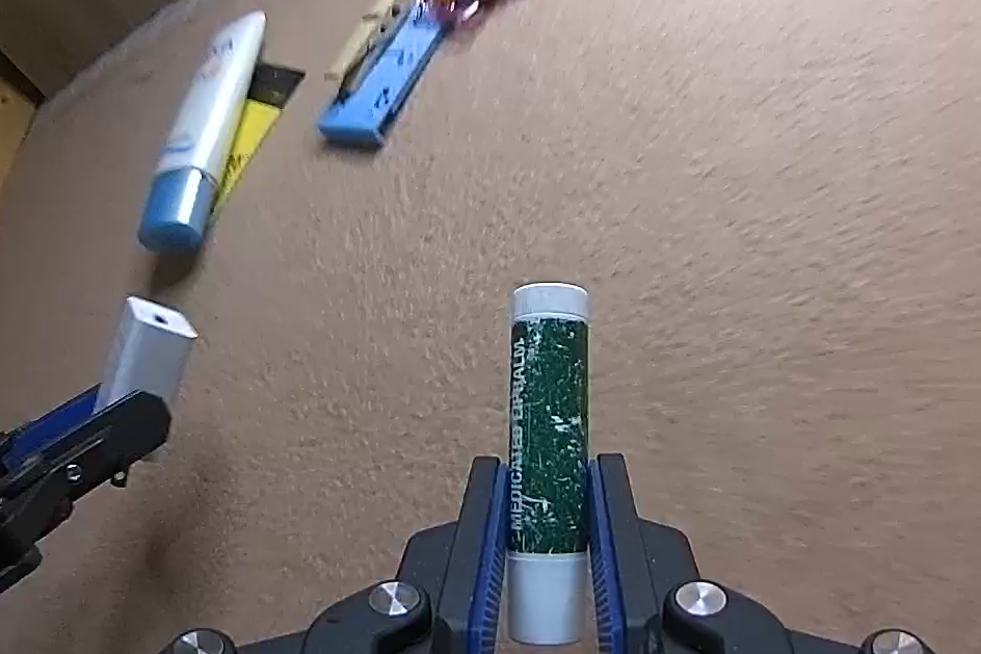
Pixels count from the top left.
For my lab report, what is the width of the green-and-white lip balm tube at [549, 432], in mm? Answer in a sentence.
The physical width of the green-and-white lip balm tube at [549, 432] comes out to 14 mm.
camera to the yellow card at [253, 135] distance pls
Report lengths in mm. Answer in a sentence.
From the lens, the yellow card at [253, 135] is about 296 mm away.
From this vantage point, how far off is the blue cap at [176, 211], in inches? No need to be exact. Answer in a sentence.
Relative to the camera, the blue cap at [176, 211] sits at a depth of 10 in.
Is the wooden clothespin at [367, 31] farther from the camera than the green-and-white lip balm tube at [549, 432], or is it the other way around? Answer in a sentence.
Seen from the camera, of the wooden clothespin at [367, 31] and the green-and-white lip balm tube at [549, 432] the further one is the wooden clothespin.
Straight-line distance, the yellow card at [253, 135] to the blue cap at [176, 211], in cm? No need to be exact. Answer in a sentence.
The distance separating the yellow card at [253, 135] and the blue cap at [176, 211] is roughly 6 cm.
